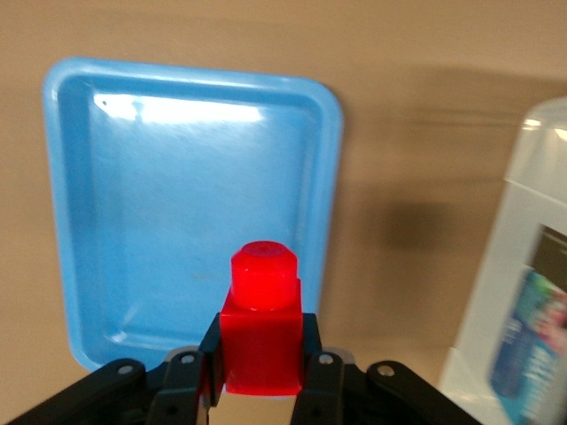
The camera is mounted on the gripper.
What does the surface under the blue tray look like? It is a plain, tan-brown surface.
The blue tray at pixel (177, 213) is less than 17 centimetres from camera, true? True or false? false
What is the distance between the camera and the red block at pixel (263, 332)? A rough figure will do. ~13 centimetres
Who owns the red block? I can't tell from the photo.
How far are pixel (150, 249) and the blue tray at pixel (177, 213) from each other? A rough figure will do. ~5 centimetres
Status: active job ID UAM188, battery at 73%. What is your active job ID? My active job ID is UAM188.
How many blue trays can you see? One blue tray.
